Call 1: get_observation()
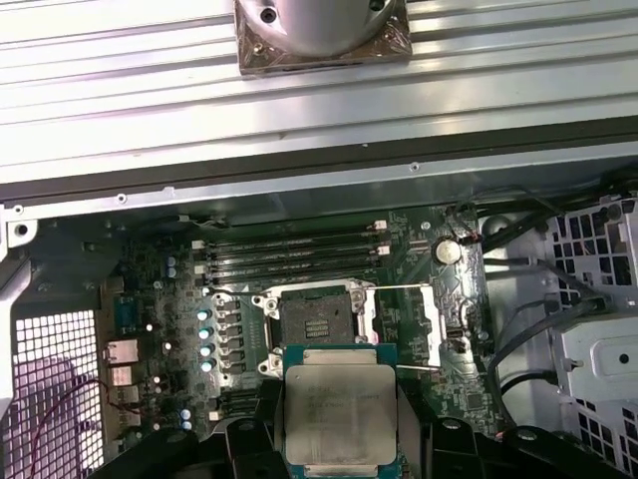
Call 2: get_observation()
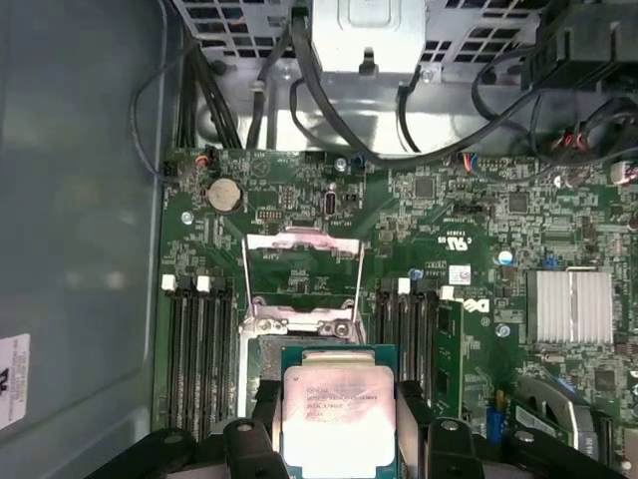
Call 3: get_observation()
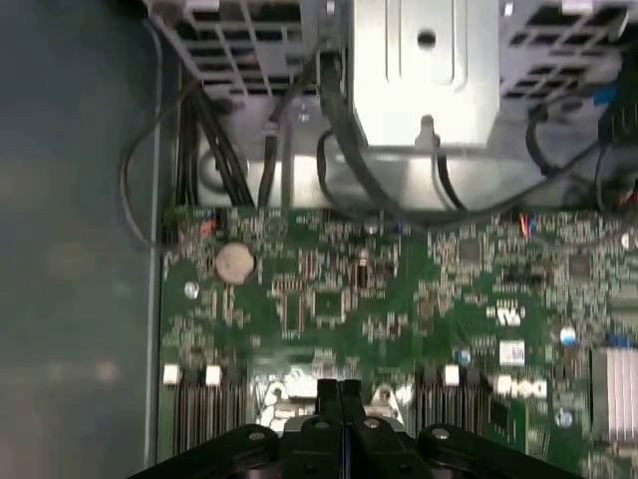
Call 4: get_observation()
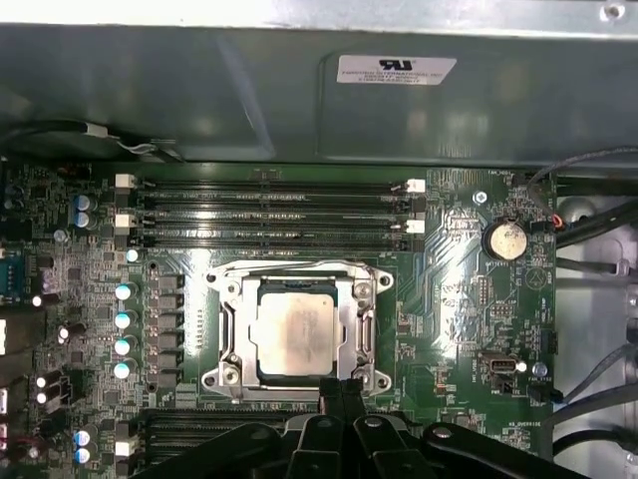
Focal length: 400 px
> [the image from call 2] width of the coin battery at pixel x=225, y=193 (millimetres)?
Somewhere near 21 millimeters.
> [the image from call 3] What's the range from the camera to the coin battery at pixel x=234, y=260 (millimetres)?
The depth is 203 millimeters.
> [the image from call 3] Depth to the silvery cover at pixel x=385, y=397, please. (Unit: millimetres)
Somewhere near 203 millimeters.
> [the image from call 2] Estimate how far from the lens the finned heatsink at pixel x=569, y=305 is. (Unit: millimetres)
225 millimeters, roughly.
